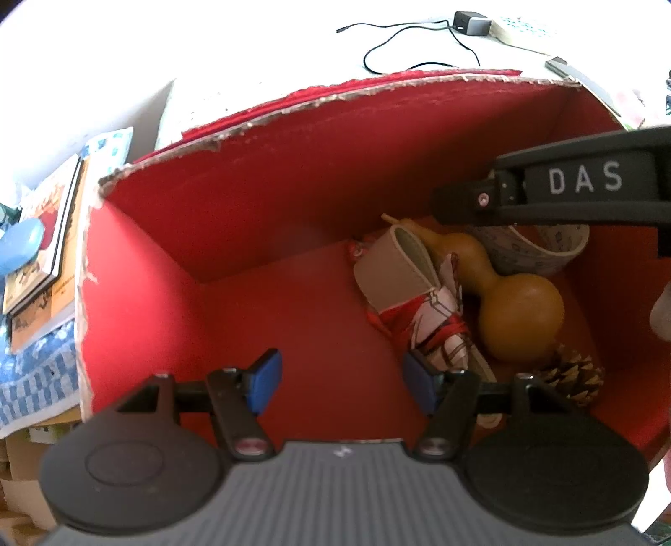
Q: Tell me how far it is between the pine cone at (574, 374) and the grey pouch at (389, 269).
Options: 5 in | 8 in | 4 in | 11 in
A: 5 in
Q: Tell me how far it is between the point at (170, 405) and the red cardboard box at (260, 197).
Options: 5 in | 7 in
A: 5 in
Q: Tell me how far it is between the tan gourd at (516, 311) and the point at (227, 154).
Options: 7 in | 10 in
A: 7 in
Q: Tell me how far it is between the point at (107, 223) and the point at (601, 383).
Options: 11 in | 6 in
A: 11 in
